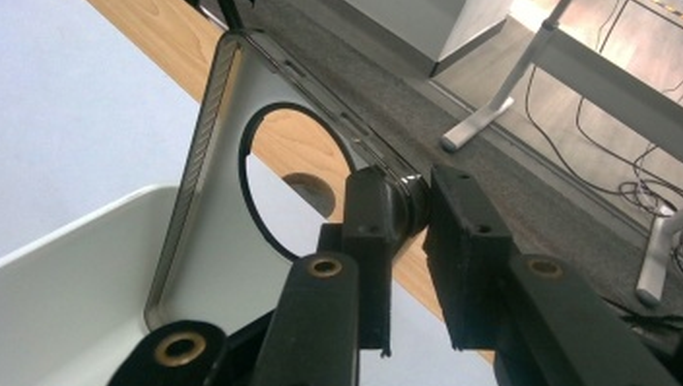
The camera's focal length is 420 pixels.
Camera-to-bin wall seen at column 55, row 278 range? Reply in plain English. About 15.6 centimeters from the camera.
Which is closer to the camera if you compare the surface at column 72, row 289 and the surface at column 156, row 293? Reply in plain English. That's the surface at column 72, row 289.
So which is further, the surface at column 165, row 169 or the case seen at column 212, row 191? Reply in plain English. It's the surface at column 165, row 169.
